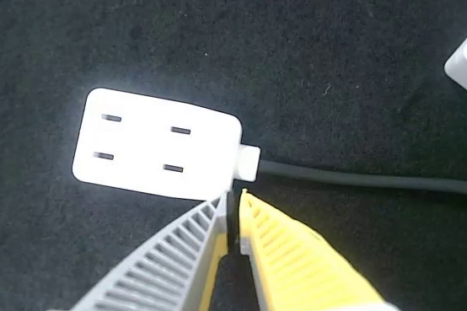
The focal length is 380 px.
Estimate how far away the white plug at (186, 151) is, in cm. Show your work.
Actual span ≈ 6.0 cm
Edges: (79, 132), (257, 164)
Apparent span = √((257 - 79)² + (164 - 132)²) = 181 px
Distance = focal length · actual span / apparent span = 380 · 6.0 / 181 = 12.6 cm
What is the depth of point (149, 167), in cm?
12.5
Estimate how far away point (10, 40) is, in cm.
13.9
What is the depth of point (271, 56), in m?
0.138
